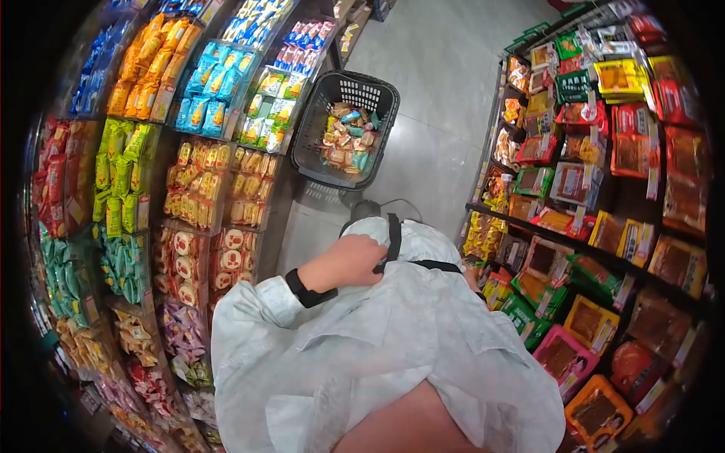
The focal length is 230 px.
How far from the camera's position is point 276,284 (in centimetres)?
35.9

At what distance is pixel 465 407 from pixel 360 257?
0.295 m

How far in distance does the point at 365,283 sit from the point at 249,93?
2.381ft

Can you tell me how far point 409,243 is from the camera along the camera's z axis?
1.710 feet

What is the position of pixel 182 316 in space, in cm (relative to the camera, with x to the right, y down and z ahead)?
(-70.6, 32.0, 61.7)

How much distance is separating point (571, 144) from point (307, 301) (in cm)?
117.4

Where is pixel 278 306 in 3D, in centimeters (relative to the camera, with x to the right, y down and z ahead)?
(-14.8, 12.0, 34.0)

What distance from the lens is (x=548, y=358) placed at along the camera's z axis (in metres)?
0.591

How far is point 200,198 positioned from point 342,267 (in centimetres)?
55.0

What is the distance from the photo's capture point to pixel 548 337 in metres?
0.641

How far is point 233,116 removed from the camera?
0.549 m

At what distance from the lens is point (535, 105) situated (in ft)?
3.100

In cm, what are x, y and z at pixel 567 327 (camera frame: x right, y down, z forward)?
(75.8, 36.8, 59.2)

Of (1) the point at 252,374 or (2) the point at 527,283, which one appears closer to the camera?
(1) the point at 252,374

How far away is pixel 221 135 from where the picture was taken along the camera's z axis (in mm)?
523

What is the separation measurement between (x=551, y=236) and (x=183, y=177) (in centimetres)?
137.1

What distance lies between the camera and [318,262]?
37.9 centimetres

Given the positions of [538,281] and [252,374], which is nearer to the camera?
[252,374]

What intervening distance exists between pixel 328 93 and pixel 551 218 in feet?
3.934

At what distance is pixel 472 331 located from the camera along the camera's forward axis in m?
0.275
